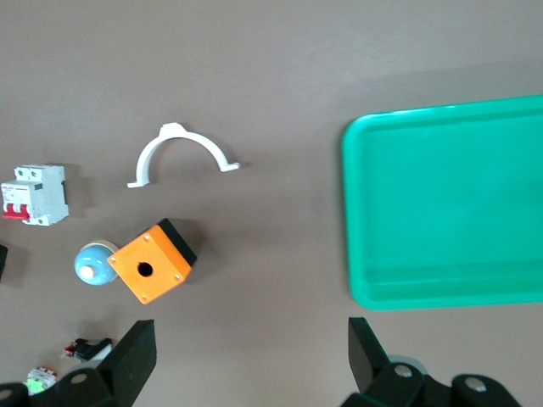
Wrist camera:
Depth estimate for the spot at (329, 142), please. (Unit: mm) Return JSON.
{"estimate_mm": 422}
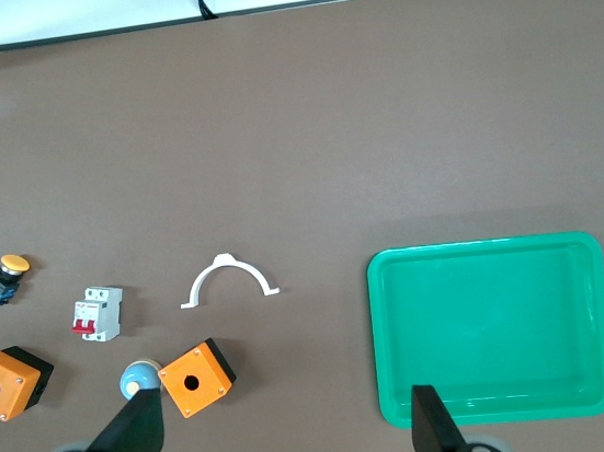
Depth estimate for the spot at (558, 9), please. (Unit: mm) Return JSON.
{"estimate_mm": 620}
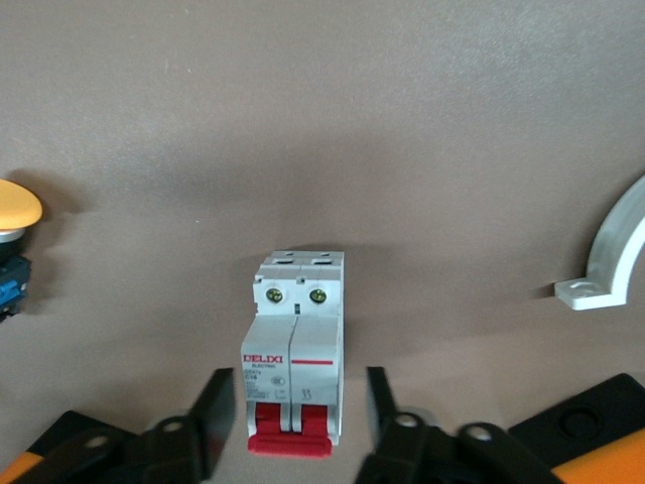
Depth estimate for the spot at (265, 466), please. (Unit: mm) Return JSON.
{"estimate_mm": 246}
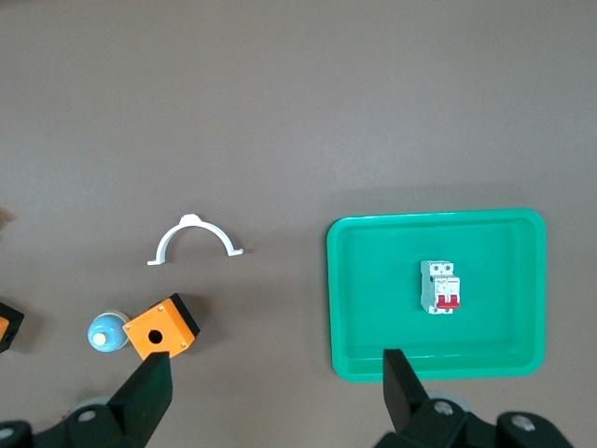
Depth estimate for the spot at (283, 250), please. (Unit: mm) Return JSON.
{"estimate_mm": 582}
